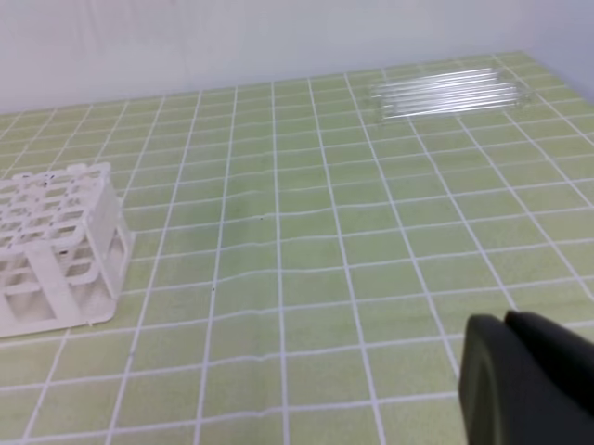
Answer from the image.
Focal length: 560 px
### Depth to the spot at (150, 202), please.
50.5 cm

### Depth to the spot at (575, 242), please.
39.2 cm

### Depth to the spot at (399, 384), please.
30.6 cm

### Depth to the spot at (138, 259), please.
43.3 cm

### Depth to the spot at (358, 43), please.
72.6 cm

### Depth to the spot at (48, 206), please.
38.4 cm

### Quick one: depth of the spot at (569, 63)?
74.9 cm

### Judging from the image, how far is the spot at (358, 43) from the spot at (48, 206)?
48.3 cm

